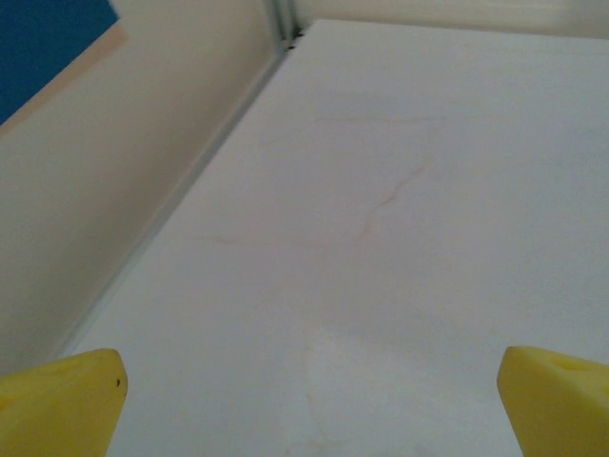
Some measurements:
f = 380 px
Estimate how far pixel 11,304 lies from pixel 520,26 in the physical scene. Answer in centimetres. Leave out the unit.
57.9
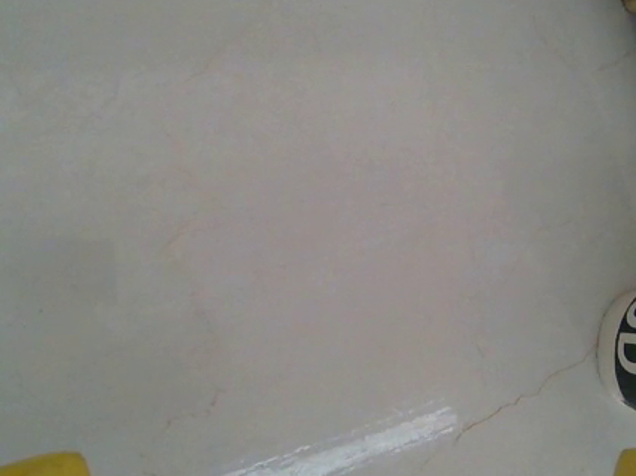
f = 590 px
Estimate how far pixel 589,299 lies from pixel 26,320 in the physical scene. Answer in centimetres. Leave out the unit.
24.0
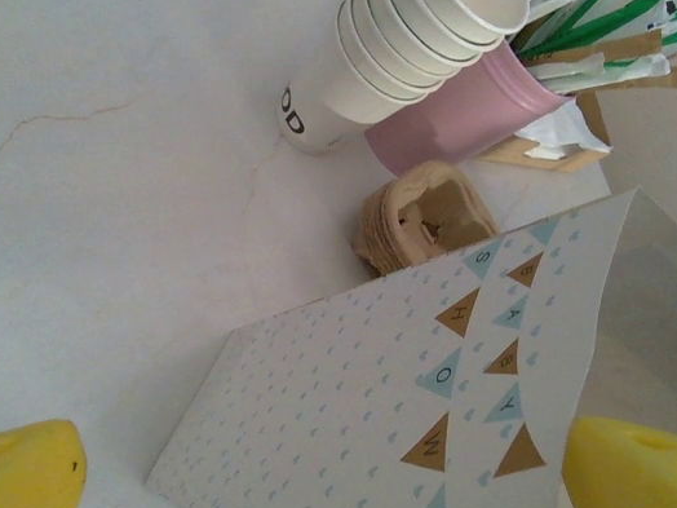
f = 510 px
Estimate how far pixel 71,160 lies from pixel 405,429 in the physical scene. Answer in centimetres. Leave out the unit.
28.4
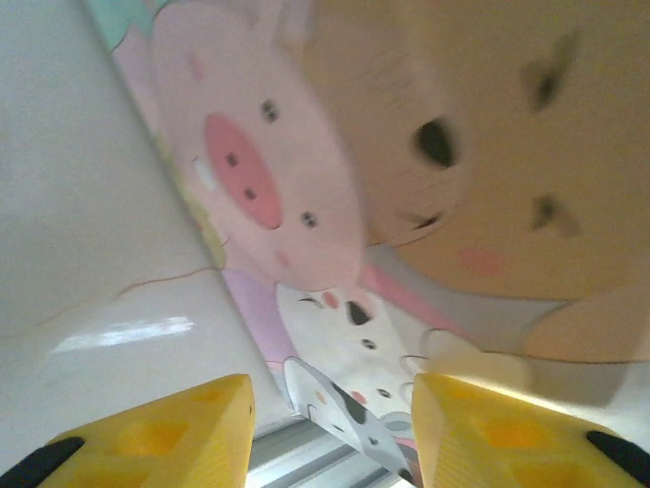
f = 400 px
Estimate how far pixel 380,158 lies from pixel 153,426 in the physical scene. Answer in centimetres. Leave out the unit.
6.2
